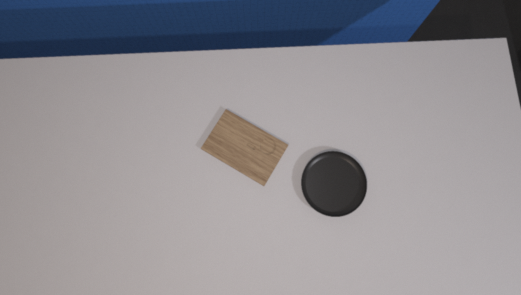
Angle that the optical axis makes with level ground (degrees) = 78°
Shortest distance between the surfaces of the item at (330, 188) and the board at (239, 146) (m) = 0.055 m
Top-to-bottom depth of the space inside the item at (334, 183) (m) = 0.011 m
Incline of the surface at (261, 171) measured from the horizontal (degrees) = 0°
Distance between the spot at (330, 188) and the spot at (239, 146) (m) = 0.214 m
